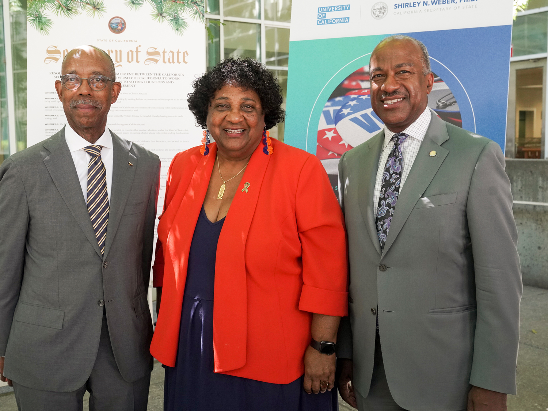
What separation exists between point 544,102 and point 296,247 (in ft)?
38.6

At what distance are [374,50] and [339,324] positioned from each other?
1.12 meters

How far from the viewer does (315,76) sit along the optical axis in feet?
11.4

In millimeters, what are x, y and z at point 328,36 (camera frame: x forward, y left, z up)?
(3374, -342, 1051)

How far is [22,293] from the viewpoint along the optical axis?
7.06 feet

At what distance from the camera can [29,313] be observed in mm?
2123

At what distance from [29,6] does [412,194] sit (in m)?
2.90

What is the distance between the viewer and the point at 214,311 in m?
2.09

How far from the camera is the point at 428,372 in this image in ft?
6.51

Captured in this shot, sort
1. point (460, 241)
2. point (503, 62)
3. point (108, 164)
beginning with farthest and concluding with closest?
point (503, 62) > point (108, 164) > point (460, 241)

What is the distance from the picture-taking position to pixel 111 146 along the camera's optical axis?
231cm

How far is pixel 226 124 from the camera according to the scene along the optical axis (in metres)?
2.21

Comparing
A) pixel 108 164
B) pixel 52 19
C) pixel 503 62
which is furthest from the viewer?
pixel 52 19

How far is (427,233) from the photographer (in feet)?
6.36

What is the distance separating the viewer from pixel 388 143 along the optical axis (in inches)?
87.6

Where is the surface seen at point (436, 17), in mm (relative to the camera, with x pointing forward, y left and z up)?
(3023, -903, 1043)

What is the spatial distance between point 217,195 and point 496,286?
3.66 ft

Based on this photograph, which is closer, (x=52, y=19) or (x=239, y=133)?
(x=239, y=133)

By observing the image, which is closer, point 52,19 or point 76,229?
point 76,229

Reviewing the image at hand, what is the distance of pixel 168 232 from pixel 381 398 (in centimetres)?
107

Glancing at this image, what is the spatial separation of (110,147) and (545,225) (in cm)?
572

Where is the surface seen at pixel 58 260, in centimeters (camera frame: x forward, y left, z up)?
(210, 84, -22)

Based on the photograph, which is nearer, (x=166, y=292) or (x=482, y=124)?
(x=166, y=292)
